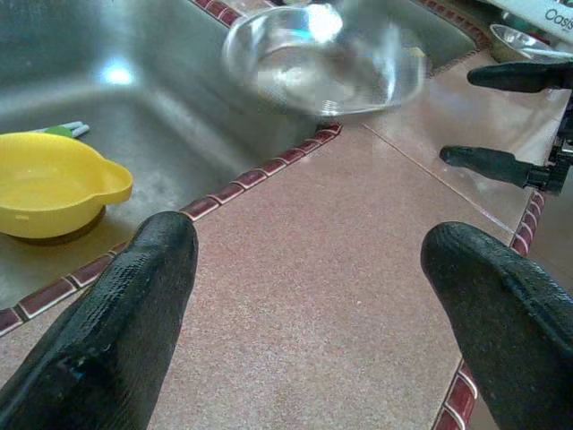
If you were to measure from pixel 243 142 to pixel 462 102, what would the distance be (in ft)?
0.786

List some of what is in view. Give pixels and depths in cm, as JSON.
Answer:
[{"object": "steel bowl", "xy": [322, 58], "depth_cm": 34.7}]

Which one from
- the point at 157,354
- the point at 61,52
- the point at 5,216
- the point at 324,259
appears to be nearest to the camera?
the point at 157,354

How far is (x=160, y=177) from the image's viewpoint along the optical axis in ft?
1.322

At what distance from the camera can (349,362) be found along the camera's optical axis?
15.8 cm

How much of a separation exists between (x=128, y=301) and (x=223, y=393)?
0.089 m

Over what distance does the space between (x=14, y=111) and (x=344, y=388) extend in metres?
0.429

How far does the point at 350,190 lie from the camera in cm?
23.4

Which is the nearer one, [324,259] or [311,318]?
[311,318]

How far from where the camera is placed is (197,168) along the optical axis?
420mm

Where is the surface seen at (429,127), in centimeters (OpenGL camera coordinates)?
(12.7, 7.8, -32.1)

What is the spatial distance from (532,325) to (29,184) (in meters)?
0.353

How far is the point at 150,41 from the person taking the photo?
1.369 feet

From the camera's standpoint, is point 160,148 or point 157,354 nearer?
point 157,354

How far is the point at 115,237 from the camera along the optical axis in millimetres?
343

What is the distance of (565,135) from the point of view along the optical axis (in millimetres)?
240

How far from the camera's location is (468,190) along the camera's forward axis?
0.902ft

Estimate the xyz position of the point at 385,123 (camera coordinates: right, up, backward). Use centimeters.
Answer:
(8.3, 7.7, -30.4)
